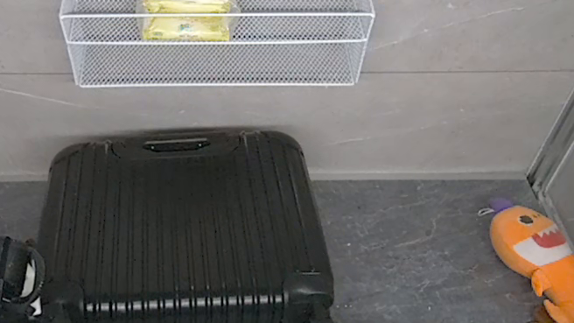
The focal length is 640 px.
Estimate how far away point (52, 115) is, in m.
1.152
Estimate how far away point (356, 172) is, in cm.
125.9
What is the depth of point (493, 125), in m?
1.174
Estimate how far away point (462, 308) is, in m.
1.052
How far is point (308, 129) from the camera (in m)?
1.185
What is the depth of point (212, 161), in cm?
115.4
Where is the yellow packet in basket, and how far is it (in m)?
(175, 8), 0.895 m
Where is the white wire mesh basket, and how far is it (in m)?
(156, 26), 0.882 m
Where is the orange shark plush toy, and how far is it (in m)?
(530, 243), 1.031 m
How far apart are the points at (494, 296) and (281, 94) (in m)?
0.500
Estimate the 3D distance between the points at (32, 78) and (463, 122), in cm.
77.5
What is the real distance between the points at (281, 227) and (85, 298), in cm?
27.8
